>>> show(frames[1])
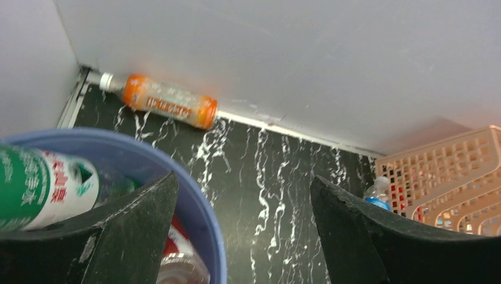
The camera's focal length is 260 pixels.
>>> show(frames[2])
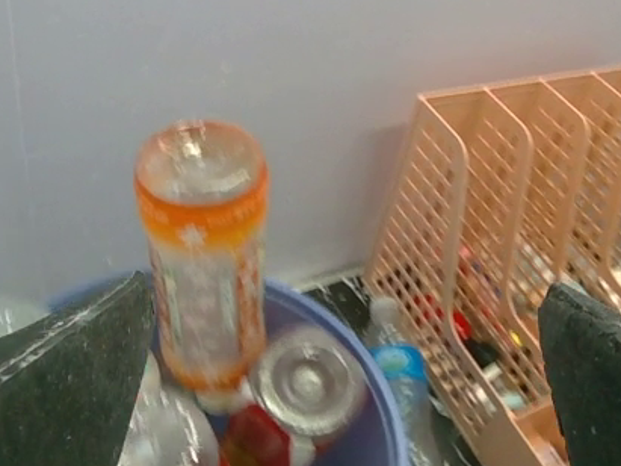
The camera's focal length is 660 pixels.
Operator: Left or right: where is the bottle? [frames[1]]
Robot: Left.
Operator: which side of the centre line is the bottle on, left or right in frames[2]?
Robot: Left.
